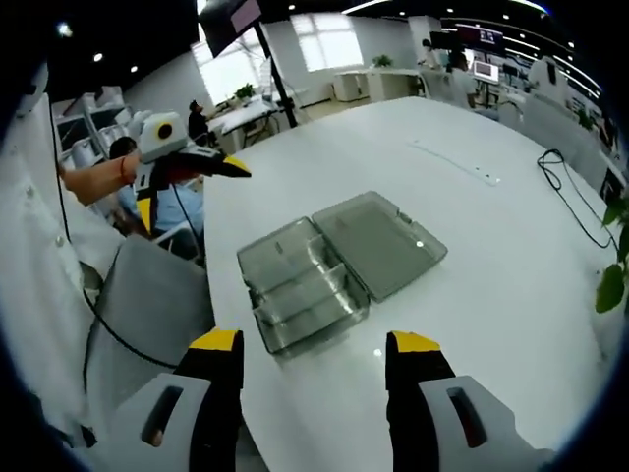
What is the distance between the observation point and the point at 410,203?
328mm

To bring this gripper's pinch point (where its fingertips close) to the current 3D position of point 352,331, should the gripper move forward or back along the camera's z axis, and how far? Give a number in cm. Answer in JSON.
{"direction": "forward", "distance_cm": 9.0}

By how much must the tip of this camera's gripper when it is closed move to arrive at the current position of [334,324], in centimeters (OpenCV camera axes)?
(1.4, 1.6, 5.7)

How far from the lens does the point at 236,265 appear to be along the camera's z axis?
1.067 feet

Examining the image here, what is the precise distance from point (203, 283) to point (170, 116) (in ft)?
0.895

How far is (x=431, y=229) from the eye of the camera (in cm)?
27.9

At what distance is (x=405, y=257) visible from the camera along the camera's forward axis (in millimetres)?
237

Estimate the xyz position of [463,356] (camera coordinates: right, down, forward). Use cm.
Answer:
(16.1, 12.6, 15.6)

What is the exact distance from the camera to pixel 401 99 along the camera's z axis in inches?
33.17

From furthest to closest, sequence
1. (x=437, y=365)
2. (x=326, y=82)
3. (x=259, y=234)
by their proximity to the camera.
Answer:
(x=326, y=82)
(x=259, y=234)
(x=437, y=365)

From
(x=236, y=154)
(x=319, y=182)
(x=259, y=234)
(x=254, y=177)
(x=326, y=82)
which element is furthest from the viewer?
(x=326, y=82)

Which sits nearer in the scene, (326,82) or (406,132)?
(406,132)

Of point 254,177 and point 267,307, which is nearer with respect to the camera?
point 267,307

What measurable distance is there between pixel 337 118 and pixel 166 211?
91.8 centimetres

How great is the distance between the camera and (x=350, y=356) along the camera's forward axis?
0.645 feet

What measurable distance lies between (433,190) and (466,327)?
25.5cm

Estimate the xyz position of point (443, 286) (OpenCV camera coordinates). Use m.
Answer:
(0.160, 0.057, 0.219)

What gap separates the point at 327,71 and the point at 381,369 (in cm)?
548.6

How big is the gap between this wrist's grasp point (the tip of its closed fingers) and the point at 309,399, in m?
0.116

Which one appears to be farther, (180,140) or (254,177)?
(254,177)

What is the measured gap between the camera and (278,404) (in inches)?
6.77

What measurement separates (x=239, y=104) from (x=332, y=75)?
290.7 cm

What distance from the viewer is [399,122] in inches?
23.56

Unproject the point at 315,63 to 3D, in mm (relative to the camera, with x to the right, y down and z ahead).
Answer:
(23, -4147, 3567)

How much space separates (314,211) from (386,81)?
3.826m

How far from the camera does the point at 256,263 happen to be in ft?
0.942

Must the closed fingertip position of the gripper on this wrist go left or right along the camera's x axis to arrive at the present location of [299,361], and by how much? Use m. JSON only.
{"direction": "left", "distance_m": 0.022}
